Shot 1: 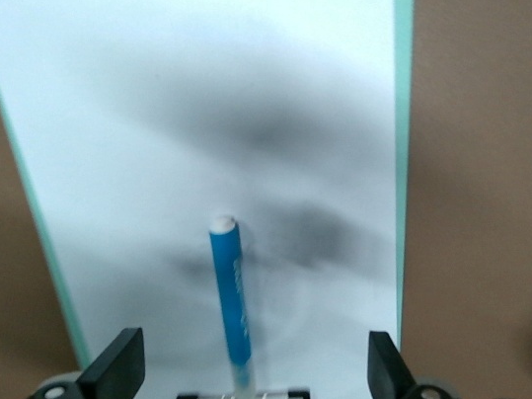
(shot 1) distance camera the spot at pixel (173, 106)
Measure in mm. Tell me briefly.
It's about 209 mm away.

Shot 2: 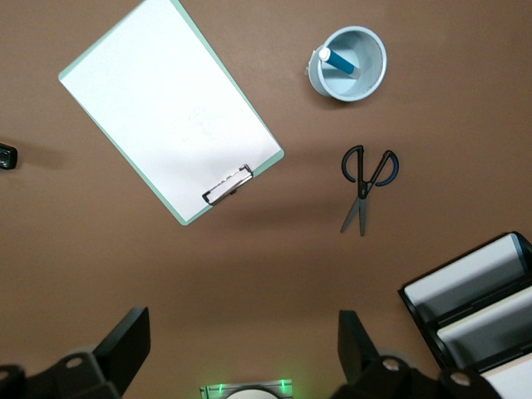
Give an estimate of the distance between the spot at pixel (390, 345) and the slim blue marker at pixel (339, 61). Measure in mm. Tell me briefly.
Estimated: 562 mm.

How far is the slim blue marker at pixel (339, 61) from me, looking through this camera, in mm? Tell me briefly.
Its depth is about 422 mm.

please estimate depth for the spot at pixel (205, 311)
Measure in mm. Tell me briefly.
627 mm or so.

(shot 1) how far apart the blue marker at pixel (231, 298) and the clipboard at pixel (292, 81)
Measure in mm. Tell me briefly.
~130 mm

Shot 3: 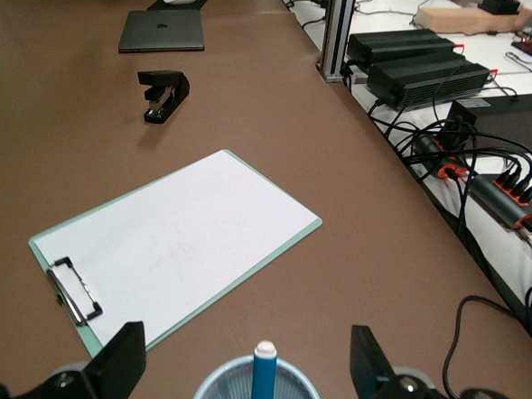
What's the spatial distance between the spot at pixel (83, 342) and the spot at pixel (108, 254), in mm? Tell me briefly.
I'd say 107 mm.

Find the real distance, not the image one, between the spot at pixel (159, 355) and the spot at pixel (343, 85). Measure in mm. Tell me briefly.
672 mm or so.

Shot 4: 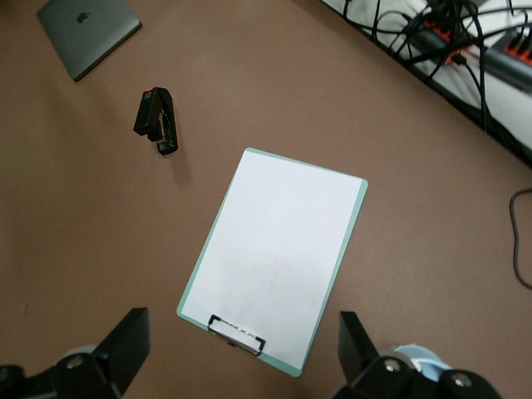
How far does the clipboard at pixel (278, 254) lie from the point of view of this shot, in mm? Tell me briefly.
It's 506 mm away.

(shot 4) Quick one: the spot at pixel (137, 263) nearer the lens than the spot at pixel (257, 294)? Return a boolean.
False

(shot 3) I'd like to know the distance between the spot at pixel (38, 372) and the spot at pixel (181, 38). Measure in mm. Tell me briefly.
It's about 843 mm.

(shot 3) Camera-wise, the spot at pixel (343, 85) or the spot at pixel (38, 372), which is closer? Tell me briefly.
The spot at pixel (38, 372) is in front.

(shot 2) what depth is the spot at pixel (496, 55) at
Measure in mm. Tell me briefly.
500 mm.

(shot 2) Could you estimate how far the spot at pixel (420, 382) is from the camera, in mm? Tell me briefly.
Close to 102 mm.

